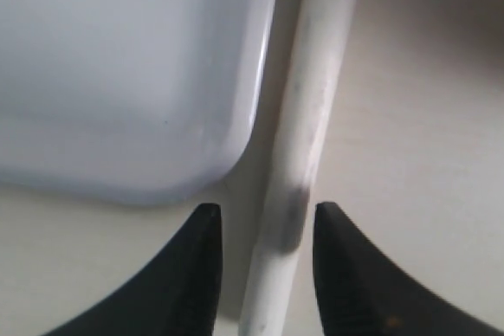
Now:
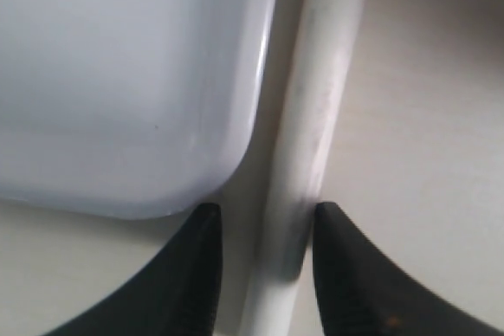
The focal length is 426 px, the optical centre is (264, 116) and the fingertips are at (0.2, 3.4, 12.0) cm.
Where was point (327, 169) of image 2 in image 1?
[322, 162]
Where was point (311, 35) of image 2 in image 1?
[307, 39]
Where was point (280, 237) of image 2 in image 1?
[279, 223]
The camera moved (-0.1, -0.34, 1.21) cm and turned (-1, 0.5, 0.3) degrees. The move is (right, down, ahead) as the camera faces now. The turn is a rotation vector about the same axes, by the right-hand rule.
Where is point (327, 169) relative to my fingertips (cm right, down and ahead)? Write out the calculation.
In image 1: (322, 162)
Lens distortion: small
Without the rotation = (322, 162) rotated by (1, -0.5, -0.3) degrees = (318, 154)
Shift in y = 154 - 169 = -15 px
Pixels from centre = 154 - 116 = 38 px
Depth = (focal length * move down - pixels from centre * move ahead) / shift = (426 * (-0.34) - 38 * 1.21) / (-15) = (-144.84 - 45.98) / (-15) = -190.82 / (-15) = 12.7 cm
Right of the camera = (x - centre x) * depth / focal length = (327 - 264) * 12.7 / 426 = 1.9 cm
Down from the camera = (y - centre y) * depth / focal length = (169 - 116) * 12.7 / 426 = 1.6 cm
Offset = (right, down, depth) - fingertips = (1.9, 1.6, 12.7) - (0.2, 3.4, 12.0) = (1.7, -1.8, 0.7) cm
Between the fingers? maybe
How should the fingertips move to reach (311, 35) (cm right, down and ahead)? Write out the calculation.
In image 1: (307, 39)
Lens distortion: small
Without the rotation = (307, 39) rotated by (1, -0.5, -0.3) degrees = (303, 31)
Shift in x = 303 - 311 = -8 px, too small to triangulate
Depth: about 10.8 cm
Right of the camera = (x - centre x) * depth / focal length = (311 - 264) * 10.8 / 426 = 1.2 cm
Down from the camera = (y - centre y) * depth / focal length = (35 - 116) * 10.8 / 426 = -2.1 cm
Offset = (right, down, depth) - fingertips = (1.2, -2.1, 10.8) - (0.2, 3.4, 12.0) = (1.0, -5.5, -1.2) cm
Between the fingers? no
